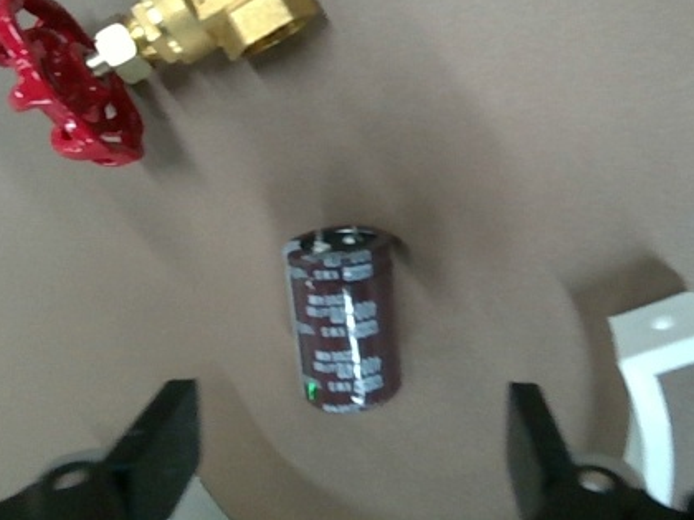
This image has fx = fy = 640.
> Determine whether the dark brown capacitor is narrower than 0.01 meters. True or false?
false
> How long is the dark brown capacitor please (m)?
roughly 0.052 meters
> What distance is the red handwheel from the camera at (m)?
roughly 0.156 meters
